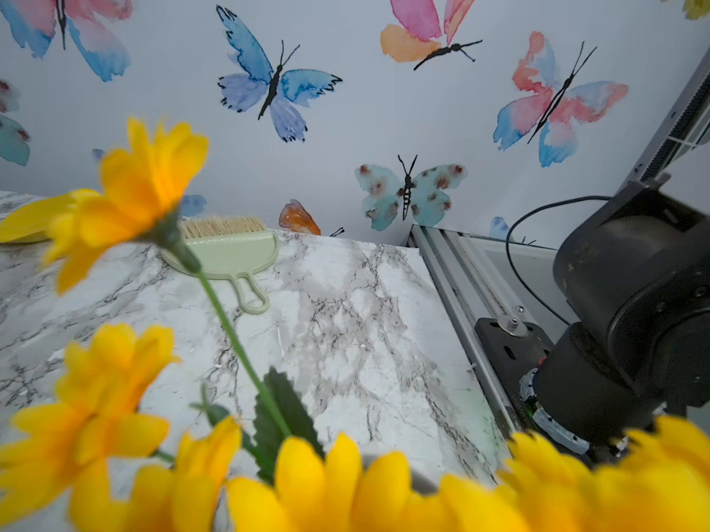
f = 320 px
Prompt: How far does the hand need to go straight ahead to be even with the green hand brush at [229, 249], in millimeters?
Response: The forward distance from the fingertips along the gripper's pointing direction to the green hand brush at [229, 249] is 258 mm.

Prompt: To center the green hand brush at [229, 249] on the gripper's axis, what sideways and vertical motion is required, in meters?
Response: The in-plane displacement from the gripper axis to the green hand brush at [229, 249] amounts to 0.120 m to the left and 0.026 m down.

